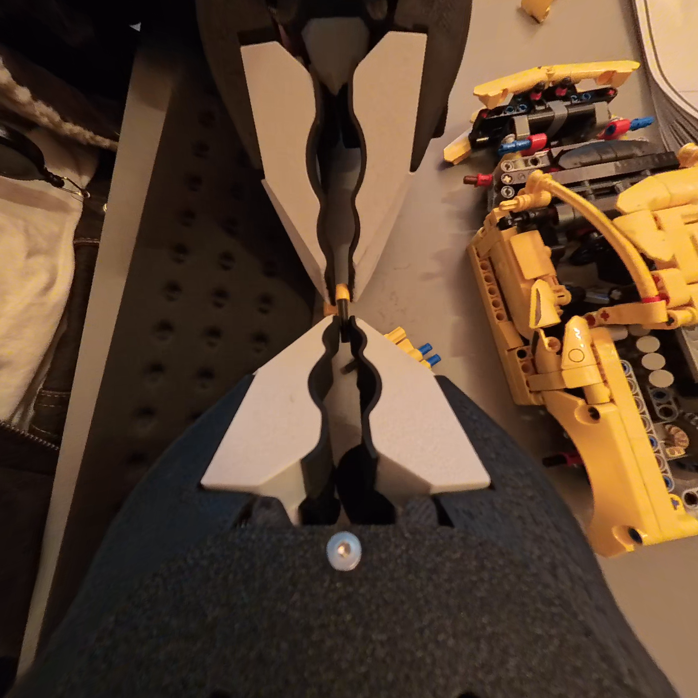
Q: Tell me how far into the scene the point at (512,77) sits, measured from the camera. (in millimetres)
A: 172
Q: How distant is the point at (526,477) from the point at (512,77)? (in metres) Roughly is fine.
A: 0.22
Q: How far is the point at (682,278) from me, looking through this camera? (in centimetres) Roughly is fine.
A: 11
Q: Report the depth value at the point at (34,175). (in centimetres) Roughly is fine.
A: 17
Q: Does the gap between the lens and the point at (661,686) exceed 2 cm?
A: yes
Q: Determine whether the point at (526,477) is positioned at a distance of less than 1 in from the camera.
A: no
